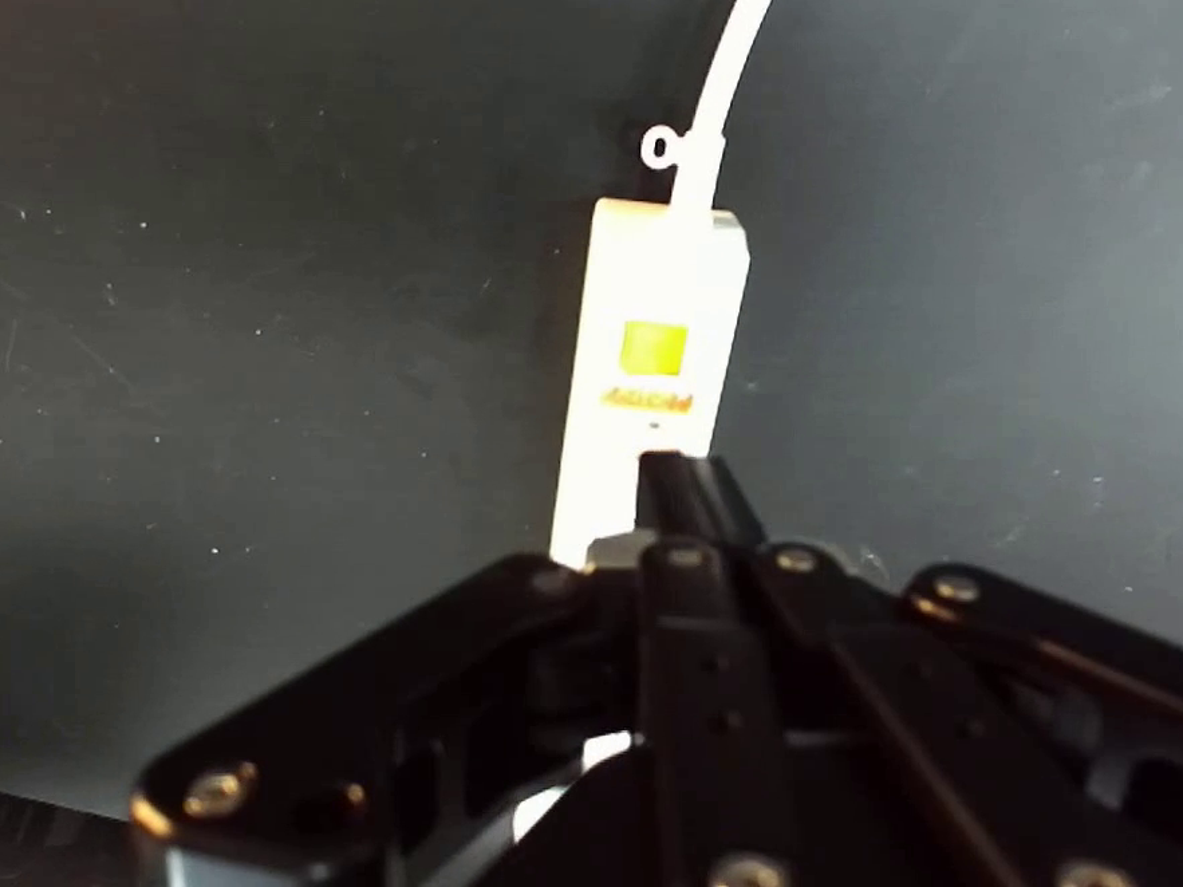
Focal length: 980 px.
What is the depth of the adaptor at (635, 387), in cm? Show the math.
Actual size ~ 5.2 cm
Opposite edges: (570, 379), (718, 398)
Size in the image = sqrt((718 - 570)**2 + (398 - 379)**2) = 149 px
Depth = focal length * actual size / size in the image = 980 * 5.2 / 149 = 34.2 cm
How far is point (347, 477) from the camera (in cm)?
41.2
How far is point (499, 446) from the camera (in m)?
0.398
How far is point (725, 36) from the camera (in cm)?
30.4
